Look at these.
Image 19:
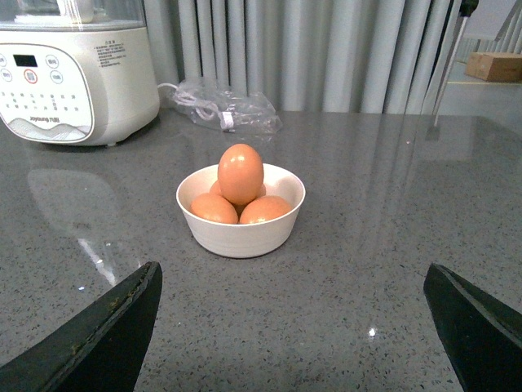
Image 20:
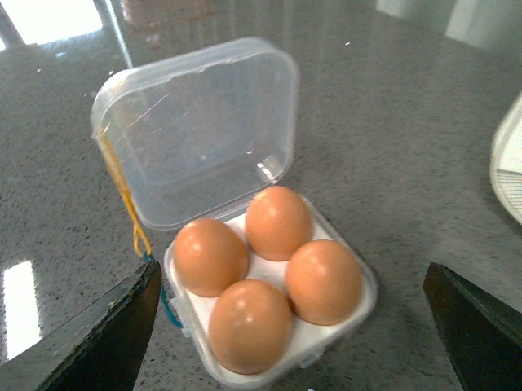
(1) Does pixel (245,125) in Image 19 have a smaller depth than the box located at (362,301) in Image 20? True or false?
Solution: False
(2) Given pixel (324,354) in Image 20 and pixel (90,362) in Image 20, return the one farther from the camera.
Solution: Pixel (324,354) in Image 20
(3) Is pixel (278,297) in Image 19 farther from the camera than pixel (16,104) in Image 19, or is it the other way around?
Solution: Pixel (16,104) in Image 19
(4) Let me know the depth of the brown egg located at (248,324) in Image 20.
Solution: Around 14.7 cm
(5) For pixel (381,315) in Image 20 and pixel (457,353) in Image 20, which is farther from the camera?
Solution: Pixel (381,315) in Image 20
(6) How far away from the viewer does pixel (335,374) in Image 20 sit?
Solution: Around 18.3 cm
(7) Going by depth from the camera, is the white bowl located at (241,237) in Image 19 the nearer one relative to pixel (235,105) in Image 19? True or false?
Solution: True
